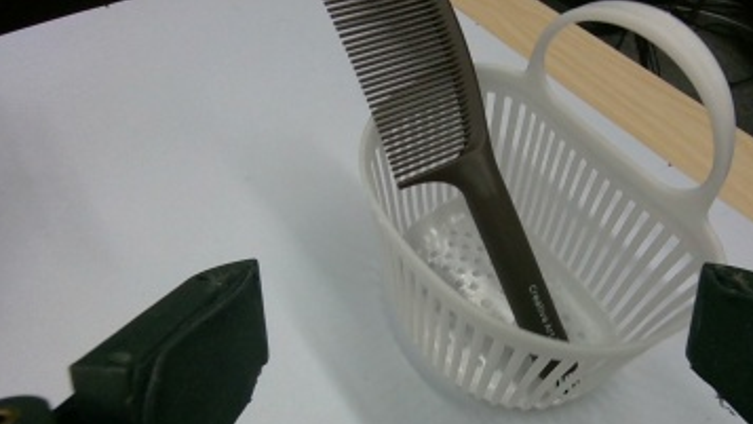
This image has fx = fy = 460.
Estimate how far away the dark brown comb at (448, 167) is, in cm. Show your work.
Physical size ≈ 4.0 cm
Opposite edges: (400, 187), (492, 150)
Size in the image = sqrt((492 - 400)^2 + (187 - 150)^2) = 99 px
Distance = focal length * physical size / size in the image = 460 * 4.0 / 99 = 18.6 cm
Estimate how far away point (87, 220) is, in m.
0.269
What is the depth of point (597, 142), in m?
0.186
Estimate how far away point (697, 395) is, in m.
0.217
